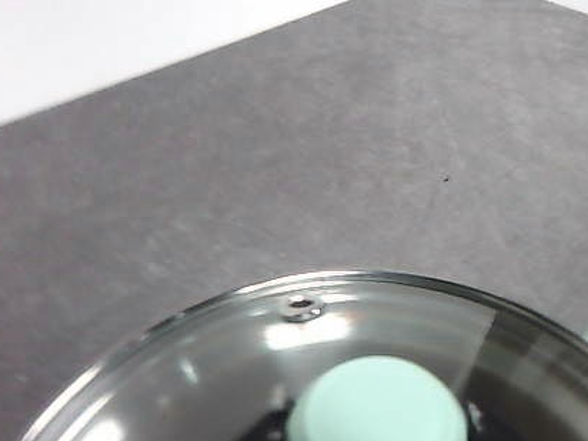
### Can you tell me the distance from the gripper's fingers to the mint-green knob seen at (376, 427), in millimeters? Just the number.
21

